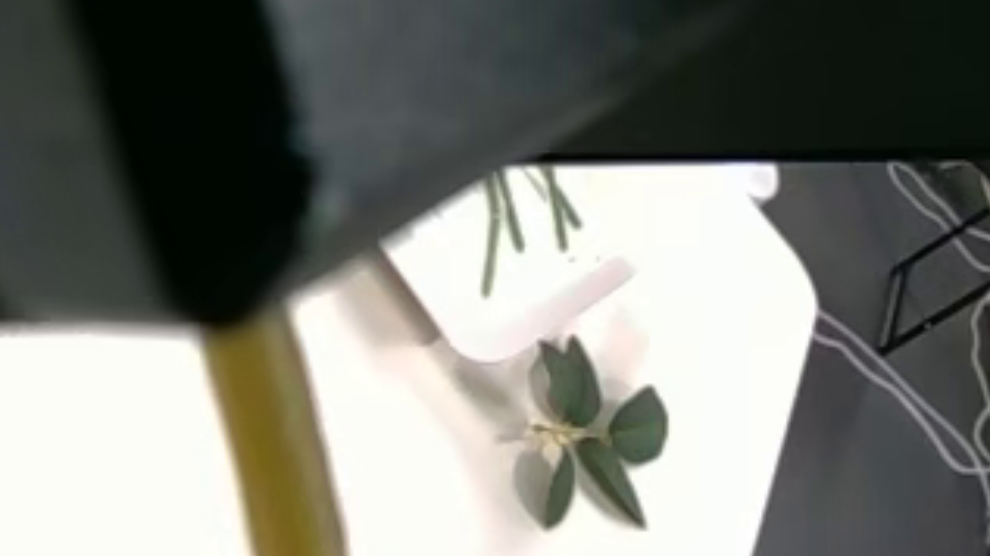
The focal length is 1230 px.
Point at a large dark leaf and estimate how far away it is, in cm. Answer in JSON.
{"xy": [641, 426], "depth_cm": 70.0}
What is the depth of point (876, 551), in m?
2.528
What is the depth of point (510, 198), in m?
0.732
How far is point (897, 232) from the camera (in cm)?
380.9
